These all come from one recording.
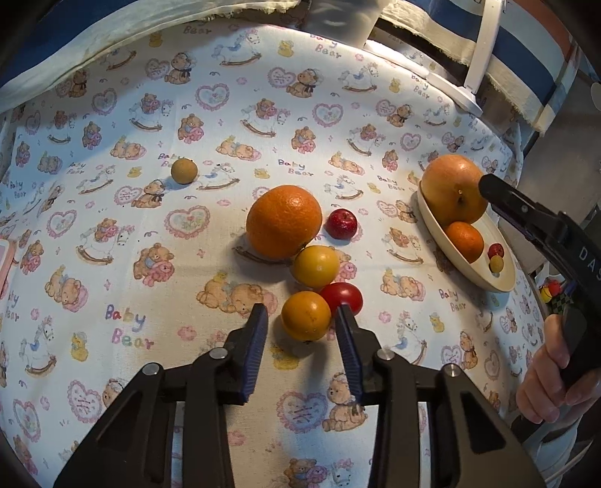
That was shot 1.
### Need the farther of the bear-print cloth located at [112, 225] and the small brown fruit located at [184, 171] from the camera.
small brown fruit

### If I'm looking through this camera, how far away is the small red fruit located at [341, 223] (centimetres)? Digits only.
17.9

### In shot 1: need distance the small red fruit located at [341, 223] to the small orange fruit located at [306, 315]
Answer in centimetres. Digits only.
8.9

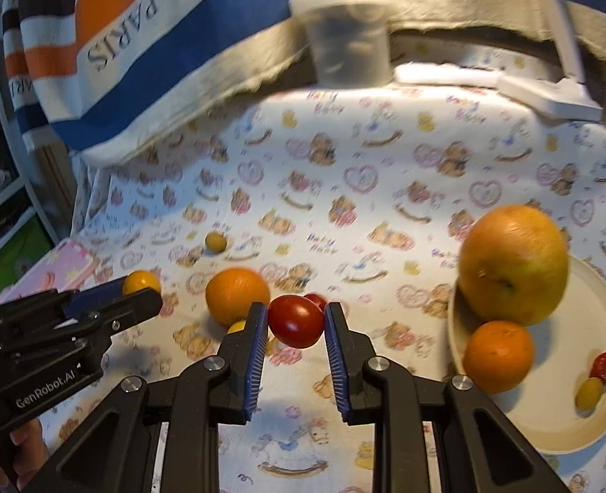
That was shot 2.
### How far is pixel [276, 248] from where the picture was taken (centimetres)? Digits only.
29.5

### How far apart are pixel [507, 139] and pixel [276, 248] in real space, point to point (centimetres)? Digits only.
25.9

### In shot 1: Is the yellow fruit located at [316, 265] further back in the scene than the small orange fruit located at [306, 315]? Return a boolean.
true

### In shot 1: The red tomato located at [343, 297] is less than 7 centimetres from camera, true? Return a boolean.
false

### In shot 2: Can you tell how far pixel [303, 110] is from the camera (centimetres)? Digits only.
24.8

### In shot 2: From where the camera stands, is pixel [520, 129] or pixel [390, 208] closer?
pixel [520, 129]

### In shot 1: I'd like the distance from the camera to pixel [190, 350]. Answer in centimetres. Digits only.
10.9

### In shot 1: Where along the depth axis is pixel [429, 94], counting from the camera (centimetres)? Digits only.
21.1

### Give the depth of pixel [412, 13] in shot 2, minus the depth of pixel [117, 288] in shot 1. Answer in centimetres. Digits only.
8.1

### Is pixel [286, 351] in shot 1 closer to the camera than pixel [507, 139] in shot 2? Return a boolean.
true

